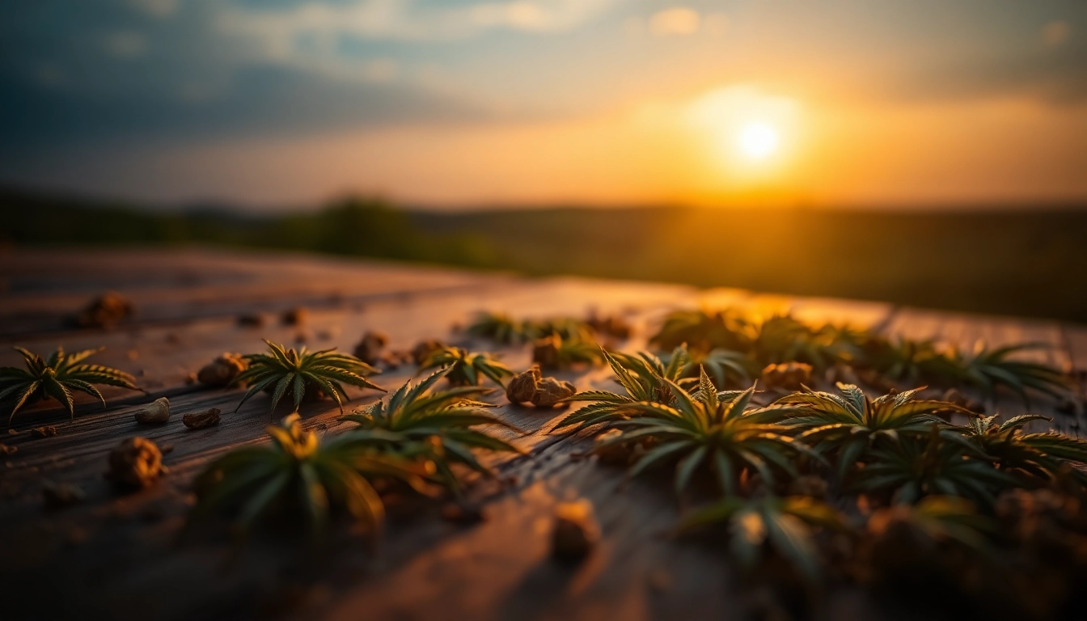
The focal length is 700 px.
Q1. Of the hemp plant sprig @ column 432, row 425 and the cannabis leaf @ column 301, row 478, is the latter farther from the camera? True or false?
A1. false

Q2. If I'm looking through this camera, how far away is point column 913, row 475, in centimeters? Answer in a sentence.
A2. The estimated depth of point column 913, row 475 from the camera is 25.9 cm.

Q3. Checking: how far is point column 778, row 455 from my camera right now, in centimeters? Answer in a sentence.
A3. Seen from the camera, point column 778, row 455 lies at a depth of 25.8 cm.

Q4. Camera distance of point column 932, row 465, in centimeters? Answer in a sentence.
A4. In this image, the depth of point column 932, row 465 is roughly 25.8 cm.

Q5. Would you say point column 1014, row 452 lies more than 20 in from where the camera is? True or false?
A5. false

